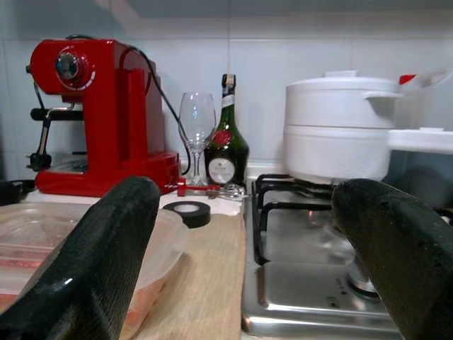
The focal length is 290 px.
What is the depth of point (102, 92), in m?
0.490
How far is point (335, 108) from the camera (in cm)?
43.2
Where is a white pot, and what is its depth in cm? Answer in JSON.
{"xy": [340, 138], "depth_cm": 43.1}
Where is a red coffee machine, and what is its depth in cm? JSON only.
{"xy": [102, 76], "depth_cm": 48.4}
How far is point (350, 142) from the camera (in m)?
0.426
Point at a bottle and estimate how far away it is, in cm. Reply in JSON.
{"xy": [227, 152], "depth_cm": 57.1}
